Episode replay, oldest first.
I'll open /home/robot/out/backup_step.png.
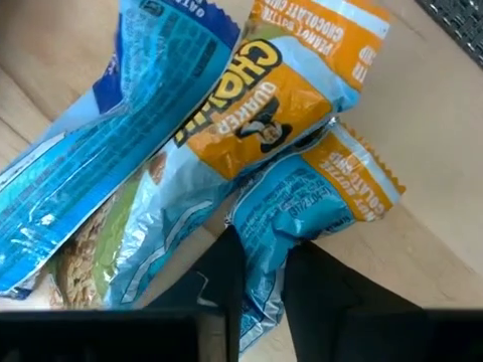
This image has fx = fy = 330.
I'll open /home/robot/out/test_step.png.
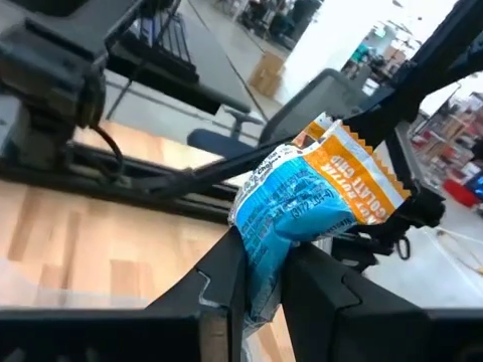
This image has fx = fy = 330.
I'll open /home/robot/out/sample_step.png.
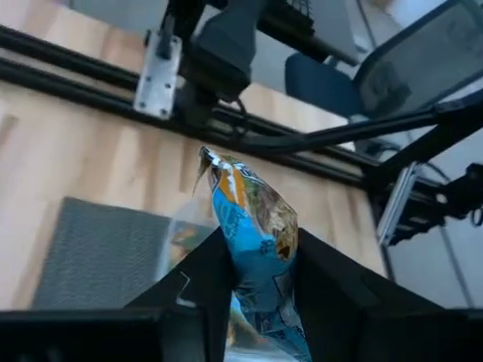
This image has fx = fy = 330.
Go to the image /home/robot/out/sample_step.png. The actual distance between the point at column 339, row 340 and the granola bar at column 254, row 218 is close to 33 mm.
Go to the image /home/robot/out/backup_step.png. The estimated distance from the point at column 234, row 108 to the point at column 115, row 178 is 38 mm.
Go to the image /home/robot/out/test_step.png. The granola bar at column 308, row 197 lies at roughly 81 mm from the camera.
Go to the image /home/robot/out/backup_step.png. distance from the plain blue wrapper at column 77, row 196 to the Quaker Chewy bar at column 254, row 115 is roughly 53 mm
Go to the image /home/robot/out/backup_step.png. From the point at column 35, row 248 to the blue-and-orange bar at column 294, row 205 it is 75 mm.
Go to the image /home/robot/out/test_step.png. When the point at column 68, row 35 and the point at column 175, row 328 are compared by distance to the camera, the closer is the point at column 175, row 328.
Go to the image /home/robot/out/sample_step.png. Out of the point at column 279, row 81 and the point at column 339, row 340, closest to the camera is the point at column 339, row 340.
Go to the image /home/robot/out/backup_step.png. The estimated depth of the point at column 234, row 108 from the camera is 73 mm.
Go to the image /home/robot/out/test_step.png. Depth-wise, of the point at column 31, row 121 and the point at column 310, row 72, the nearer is the point at column 31, row 121.
